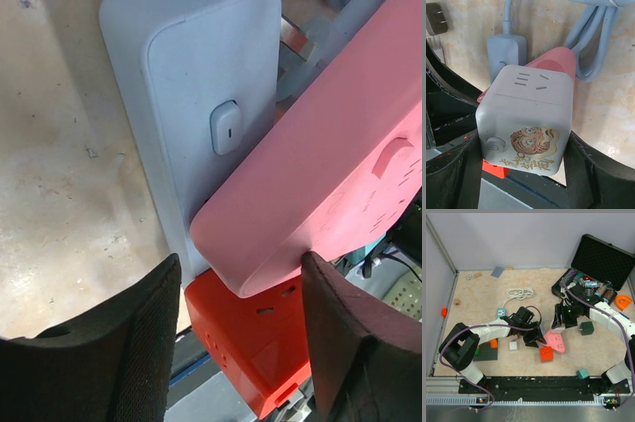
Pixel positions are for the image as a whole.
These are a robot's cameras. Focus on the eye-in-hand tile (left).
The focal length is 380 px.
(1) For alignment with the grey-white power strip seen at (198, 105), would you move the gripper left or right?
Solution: left
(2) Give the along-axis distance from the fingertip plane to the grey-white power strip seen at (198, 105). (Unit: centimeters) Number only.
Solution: 0.8
